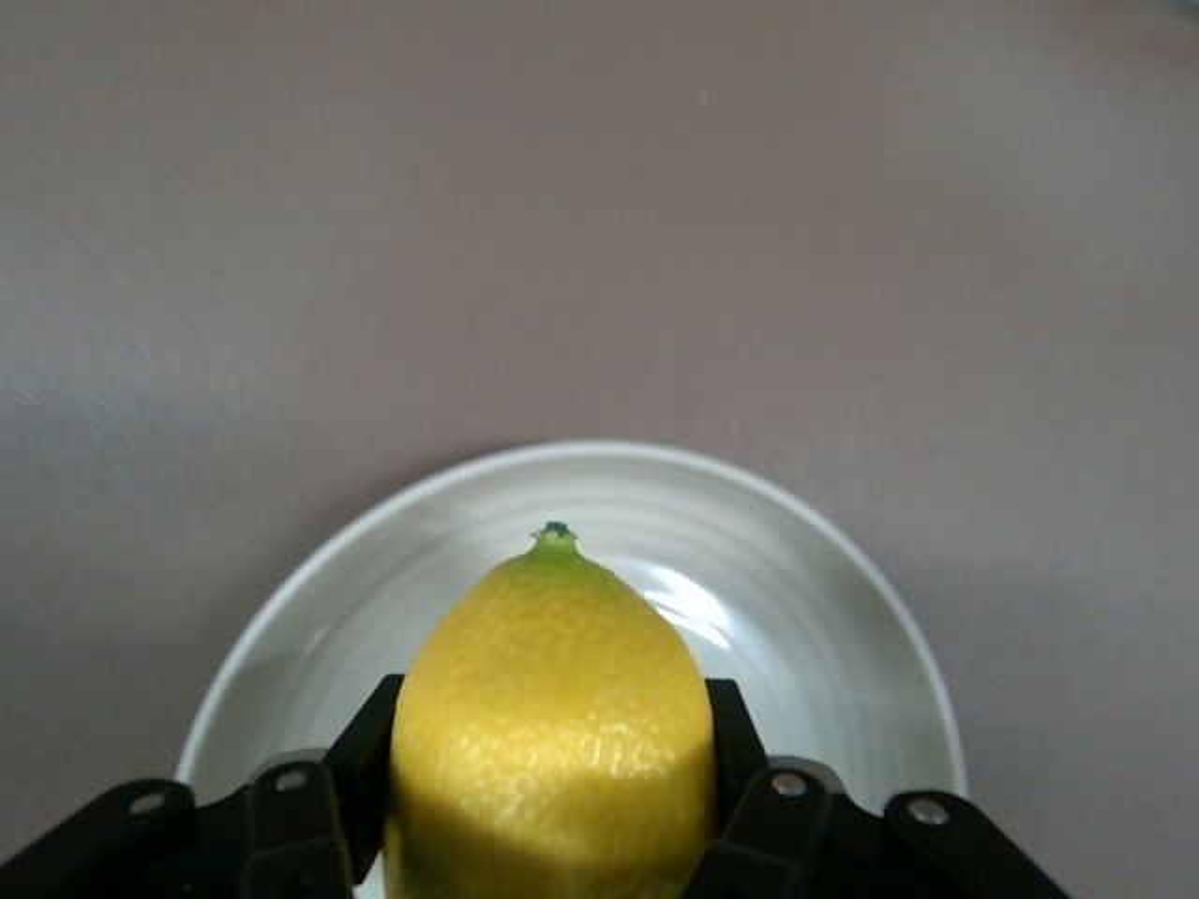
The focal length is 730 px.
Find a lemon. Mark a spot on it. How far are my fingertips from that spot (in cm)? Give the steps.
Where the fingertips would meet: at (559, 732), depth: about 16.4 cm
Lemon: at (553, 731), depth: about 10.9 cm
Ahead = object depth - fingertip depth = 10.9 - 16.4 = -5.5 cm
Right of the fingertips: about 0.3 cm
Down from the fingertips: about -2.1 cm
Total distance = sqrt(ahead^2 + right^2 + down^2) = sqrt((-5.5)^2 + 0.3^2 + (-2.1)^2) = 5.9 cm
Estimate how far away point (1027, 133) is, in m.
0.237
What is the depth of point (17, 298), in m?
0.180
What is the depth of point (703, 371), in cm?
21.2
